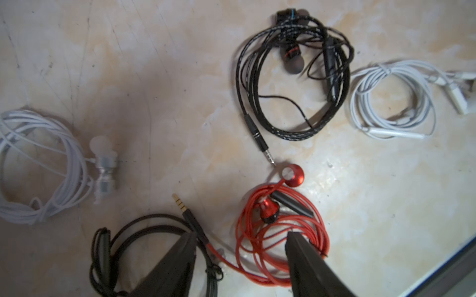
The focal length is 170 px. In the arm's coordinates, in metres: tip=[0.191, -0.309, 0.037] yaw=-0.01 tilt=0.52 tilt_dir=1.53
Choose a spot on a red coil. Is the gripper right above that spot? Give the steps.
Red coil: pixel (280, 232)
Where the gripper would land: (240, 221)
Gap right in the picture ≈ 0.030 m
Gap up in the picture ≈ -0.008 m
Picture right, in the arm's axes = (cos(yaw), sin(yaw)) = (cos(-0.01), sin(-0.01)) = (1.000, -0.010)
Picture up, in the arm's axes = (-sin(yaw), cos(yaw)) = (0.010, 1.000)
Move = gap right × picture right + gap up × picture up = 0.030 × (1.000, -0.010) + (-0.008) × (0.010, 1.000) = (0.030, -0.008) m
New position = tip + move = (0.191, -0.309) + (0.030, -0.008) = (0.221, -0.317) m
Length of the move = √(0.030² + (-0.008)²) = 0.031 m
Lined up (within 0.02 m)? 0.031 ≥ 0.02, so no
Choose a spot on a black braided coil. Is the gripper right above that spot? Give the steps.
Black braided coil: pixel (293, 84)
Where the gripper would land: (240, 221)
Gap right in the picture ≈ 0.040 m
Gap up in the picture ≈ 0.096 m
Picture right, in the arm's axes = (cos(yaw), sin(yaw)) = (cos(-0.01), sin(-0.01)) = (1.000, -0.010)
Picture up, in the arm's axes = (-sin(yaw), cos(yaw)) = (0.010, 1.000)
Move = gap right × picture right + gap up × picture up = 0.040 × (1.000, -0.010) + 0.096 × (0.010, 1.000) = (0.041, 0.096) m
New position = tip + move = (0.191, -0.309) + (0.041, 0.096) = (0.232, -0.213) m
Length of the move = √(0.041² + 0.096²) = 0.104 m
Lined up (within 0.02 m)? 0.104 ≥ 0.02, so no
